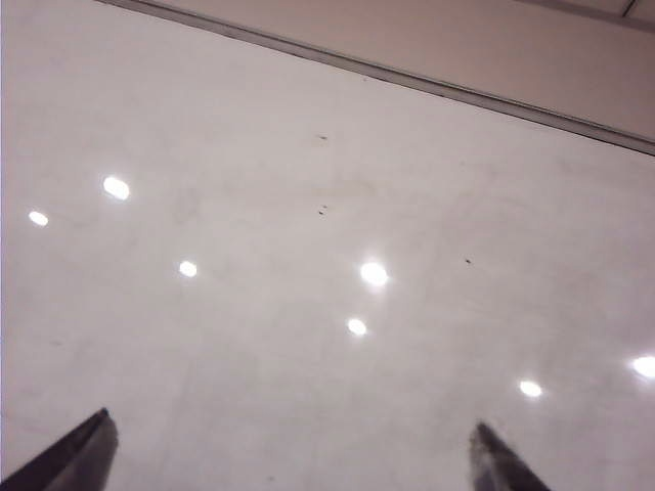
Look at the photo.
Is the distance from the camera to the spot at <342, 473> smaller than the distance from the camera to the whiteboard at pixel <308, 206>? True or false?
true
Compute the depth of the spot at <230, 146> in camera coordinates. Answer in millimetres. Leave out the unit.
403
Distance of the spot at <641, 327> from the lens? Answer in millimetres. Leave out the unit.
356
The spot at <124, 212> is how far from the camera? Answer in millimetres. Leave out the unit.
380
